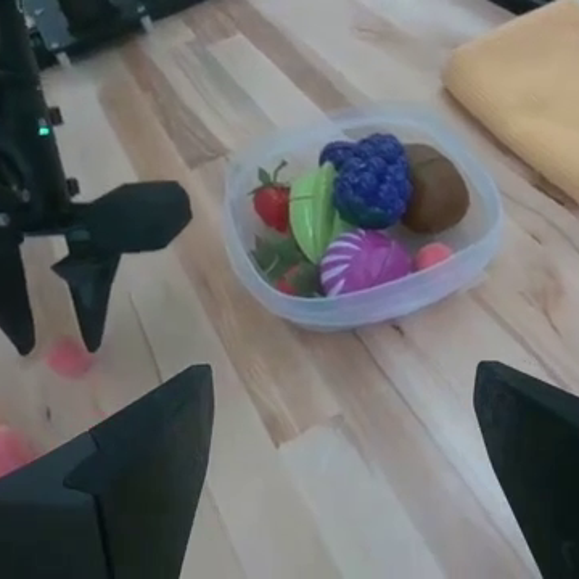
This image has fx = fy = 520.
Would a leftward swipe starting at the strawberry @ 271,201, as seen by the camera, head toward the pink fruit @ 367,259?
no
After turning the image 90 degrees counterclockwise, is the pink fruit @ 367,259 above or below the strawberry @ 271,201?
above
